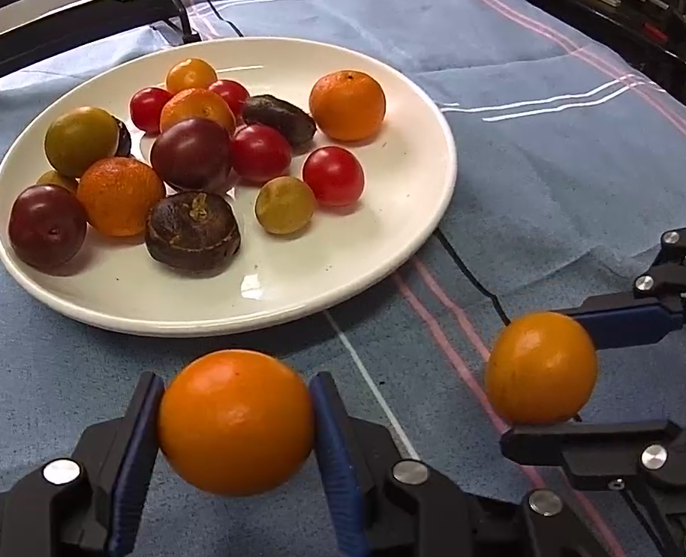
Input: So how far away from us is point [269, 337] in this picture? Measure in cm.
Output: About 19.0 centimetres.
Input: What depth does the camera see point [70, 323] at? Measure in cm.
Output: About 18.3 centimetres.
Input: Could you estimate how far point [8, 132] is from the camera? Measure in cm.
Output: About 28.7 centimetres.
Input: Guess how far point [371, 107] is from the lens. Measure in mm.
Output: About 252 millimetres.
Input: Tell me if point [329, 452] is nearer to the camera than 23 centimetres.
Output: Yes.
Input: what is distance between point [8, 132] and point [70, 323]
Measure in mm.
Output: About 227 millimetres.
